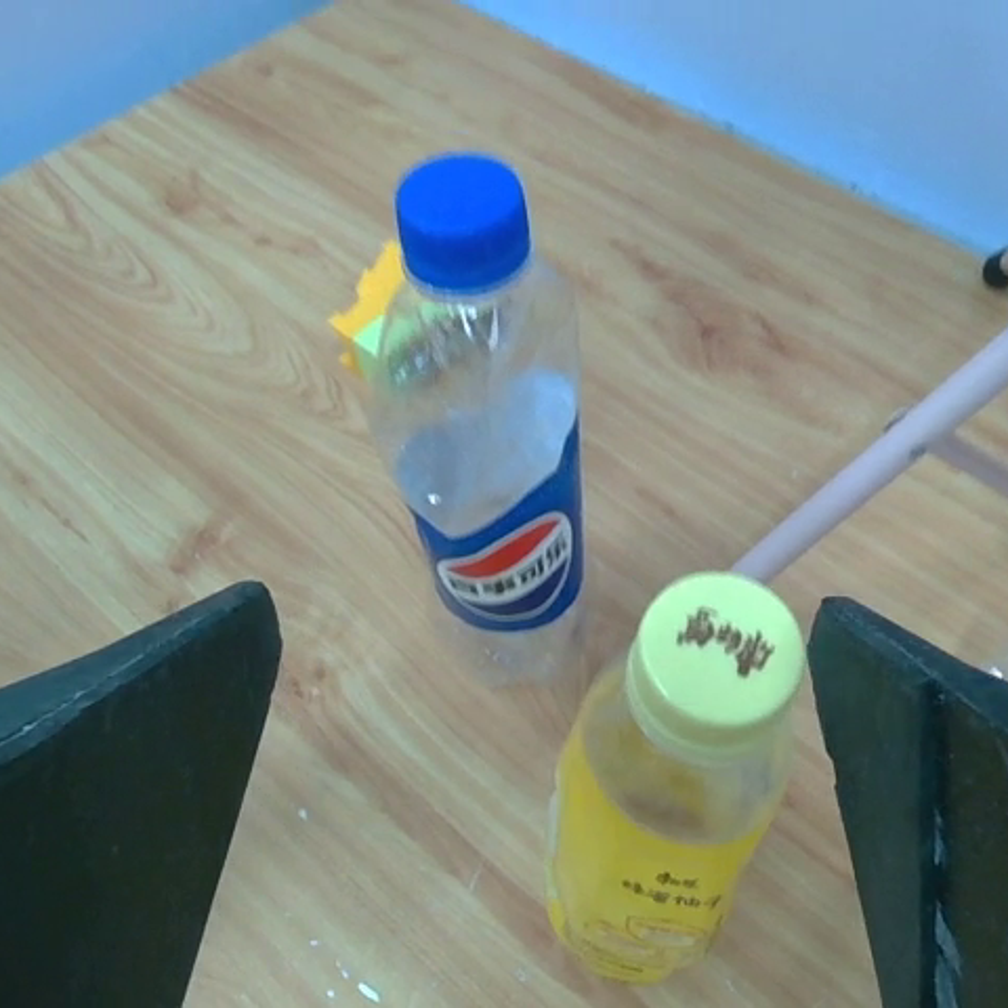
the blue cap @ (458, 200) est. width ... 0.028 meters.
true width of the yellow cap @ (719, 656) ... 0.028 meters.
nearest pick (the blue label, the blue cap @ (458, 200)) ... The blue cap.
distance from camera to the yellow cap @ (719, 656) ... 0.155 meters.
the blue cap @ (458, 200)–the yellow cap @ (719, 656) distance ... 0.117 meters.
